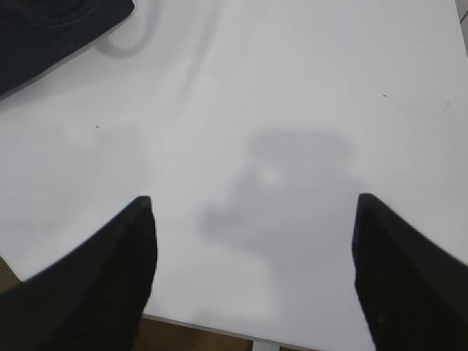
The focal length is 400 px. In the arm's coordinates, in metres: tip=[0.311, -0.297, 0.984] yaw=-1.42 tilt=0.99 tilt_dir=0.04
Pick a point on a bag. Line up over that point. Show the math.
Bag: pixel (54, 2)
Where the gripper would land: (202, 326)
Offset right in the image ~ -0.140 m
Offset up in the image ~ 0.241 m
Image right, in the arm's axes = (cos(yaw), sin(yaw)) = (cos(-1.42), sin(-1.42)) = (0.150, -0.989)
Image up, in the arm's axes = (-sin(yaw), cos(yaw)) = (0.989, 0.150)
Move = offset right * image right + offset up * image up = -0.140 * (0.150, -0.989) + 0.241 * (0.989, 0.150) = (0.217, 0.175) m
New position = tip + move = (0.311, -0.297) + (0.217, 0.175) = (0.528, -0.122) m
Distance to move = sqrt(0.217**2 + 0.175**2) = 0.279 m
Already lined up (within 0.02 m)? 0.279 >= 0.02, so no
